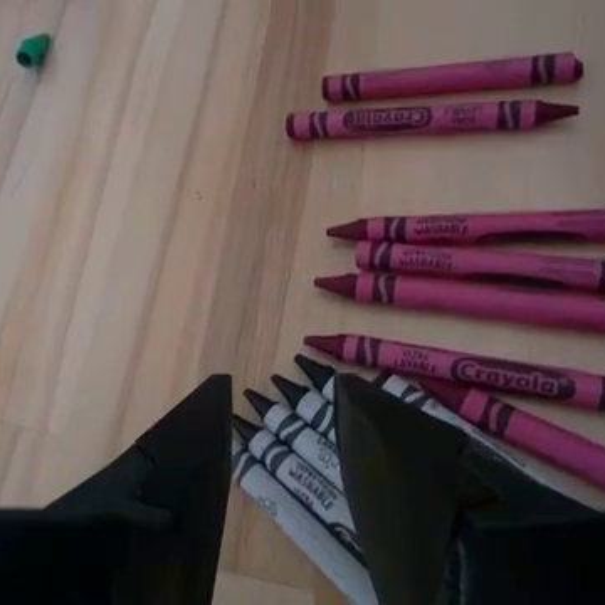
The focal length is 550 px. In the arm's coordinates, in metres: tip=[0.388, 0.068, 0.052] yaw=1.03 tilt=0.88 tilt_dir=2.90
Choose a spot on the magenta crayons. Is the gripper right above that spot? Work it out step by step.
Magenta crayons: pixel (493, 268)
Where the gripper would land: (345, 455)
Error right in the picture ≈ 0.047 m
Error up in the picture ≈ 0.047 m
Picture right, in the arm's axes = (cos(yaw), sin(yaw)) = (cos(1.03), sin(1.03)) = (0.515, 0.857)
Picture up, in the arm's axes = (-sin(yaw), cos(yaw)) = (-0.857, 0.515)
Move = error right × picture right + error up × picture up = 0.047 × (0.515, 0.857) + 0.047 × (-0.857, 0.515) = (-0.016, 0.064) m
Target = tip + move = (0.388, 0.068) + (-0.016, 0.064) = (0.372, 0.132) m
Distance to move = √((-0.016)² + 0.064²) = 0.066 m
Lined up (within 0.02 m)? 0.066 ≥ 0.02, so no
